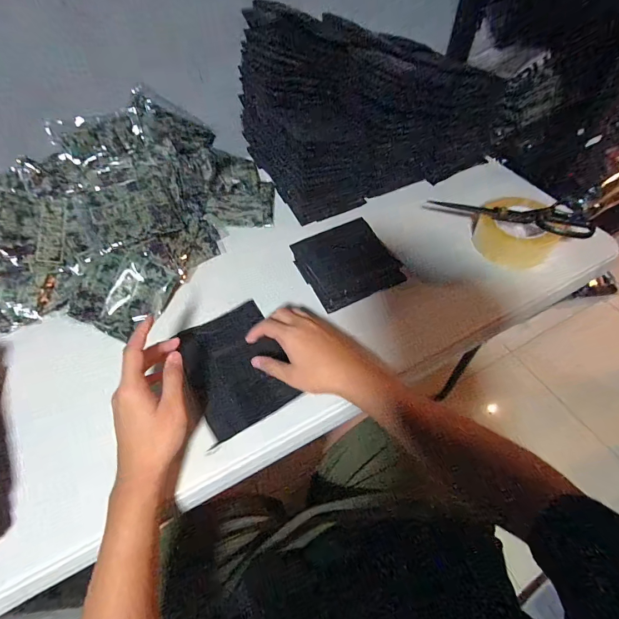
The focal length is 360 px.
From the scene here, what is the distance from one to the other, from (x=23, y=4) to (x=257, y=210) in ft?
1.391

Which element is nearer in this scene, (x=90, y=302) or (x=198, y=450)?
(x=198, y=450)

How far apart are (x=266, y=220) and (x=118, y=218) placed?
247 millimetres

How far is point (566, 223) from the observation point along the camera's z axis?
0.577 meters

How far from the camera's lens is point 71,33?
0.540 m

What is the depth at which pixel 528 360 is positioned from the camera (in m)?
1.298

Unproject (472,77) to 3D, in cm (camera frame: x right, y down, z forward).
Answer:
(30.7, -43.9, 67.5)

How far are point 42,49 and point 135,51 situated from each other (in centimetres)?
13.1

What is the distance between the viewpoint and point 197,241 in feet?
2.008

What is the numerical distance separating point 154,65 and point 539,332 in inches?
54.07

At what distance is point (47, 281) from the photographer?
0.547 meters

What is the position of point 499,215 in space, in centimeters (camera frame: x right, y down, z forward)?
(30.9, -15.3, 58.1)

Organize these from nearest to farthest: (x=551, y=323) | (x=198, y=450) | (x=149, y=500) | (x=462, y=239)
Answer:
1. (x=149, y=500)
2. (x=198, y=450)
3. (x=462, y=239)
4. (x=551, y=323)

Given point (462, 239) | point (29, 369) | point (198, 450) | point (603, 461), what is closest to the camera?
point (198, 450)

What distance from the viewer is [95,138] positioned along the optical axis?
0.624 metres

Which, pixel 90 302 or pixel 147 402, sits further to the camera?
pixel 90 302

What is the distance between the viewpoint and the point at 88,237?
56.1 cm

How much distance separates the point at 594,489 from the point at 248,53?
159.3cm

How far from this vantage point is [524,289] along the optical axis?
0.593 metres

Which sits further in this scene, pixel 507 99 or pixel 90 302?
pixel 507 99

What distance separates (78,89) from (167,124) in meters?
0.141

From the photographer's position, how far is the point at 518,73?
826 millimetres

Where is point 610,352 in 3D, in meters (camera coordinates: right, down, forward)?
(1.088, 0.155, 1.290)
